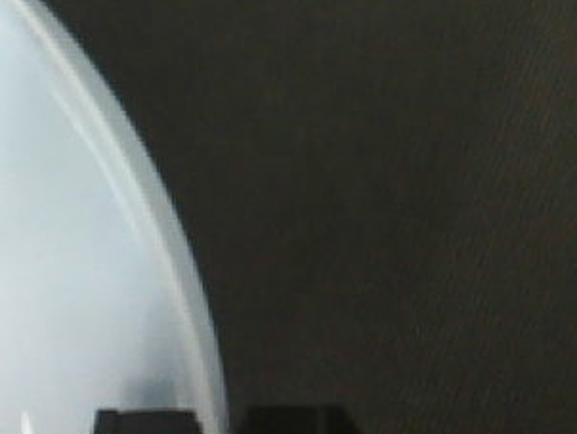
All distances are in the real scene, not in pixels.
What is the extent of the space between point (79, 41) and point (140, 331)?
0.202 metres

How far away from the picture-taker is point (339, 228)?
0.308 m

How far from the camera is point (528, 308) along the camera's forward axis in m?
0.302

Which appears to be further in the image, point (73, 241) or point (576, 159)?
point (576, 159)

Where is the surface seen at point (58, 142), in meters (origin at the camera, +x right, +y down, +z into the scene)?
(-0.033, -0.011, 0.133)

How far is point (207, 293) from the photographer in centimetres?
30.0

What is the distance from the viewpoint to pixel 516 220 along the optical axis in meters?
0.305

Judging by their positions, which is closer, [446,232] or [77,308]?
[77,308]

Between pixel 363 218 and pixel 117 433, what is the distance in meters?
0.210

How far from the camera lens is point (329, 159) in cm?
30.9

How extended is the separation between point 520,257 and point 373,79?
73 mm

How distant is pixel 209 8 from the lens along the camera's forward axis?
313 mm

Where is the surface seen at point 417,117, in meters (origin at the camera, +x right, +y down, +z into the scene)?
(0.041, -0.032, 0.309)

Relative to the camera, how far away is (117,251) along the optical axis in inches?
5.20

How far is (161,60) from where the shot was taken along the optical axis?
0.311 meters

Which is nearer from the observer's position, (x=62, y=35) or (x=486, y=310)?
(x=62, y=35)

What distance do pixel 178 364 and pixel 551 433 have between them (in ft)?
0.664

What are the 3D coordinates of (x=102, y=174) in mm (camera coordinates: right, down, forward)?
(-26, -6, 132)

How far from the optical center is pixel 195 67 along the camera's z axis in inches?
12.24

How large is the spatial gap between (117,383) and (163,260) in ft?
0.061

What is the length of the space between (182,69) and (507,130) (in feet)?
0.350
